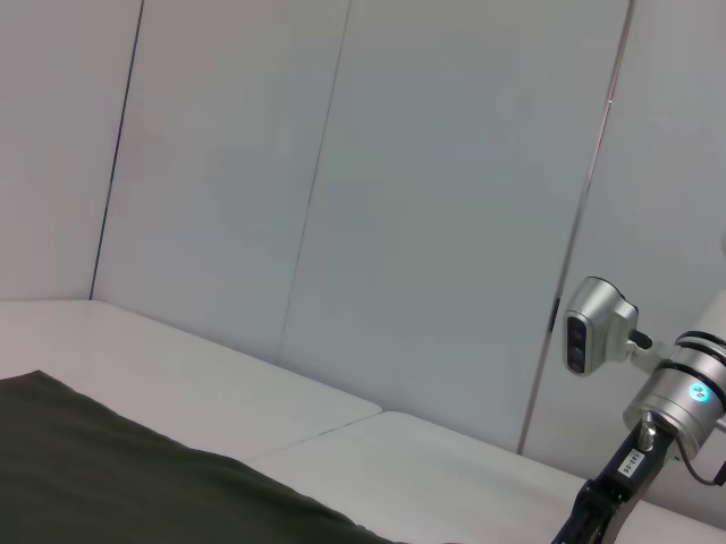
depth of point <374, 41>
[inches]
38.5 in from the camera.
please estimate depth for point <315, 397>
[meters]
That's 0.931 m.
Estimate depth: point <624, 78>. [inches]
32.8 in from the camera.
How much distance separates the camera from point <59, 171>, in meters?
About 1.086 m.
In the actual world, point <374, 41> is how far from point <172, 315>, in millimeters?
I get 539 mm.
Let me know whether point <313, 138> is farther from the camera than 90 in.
no
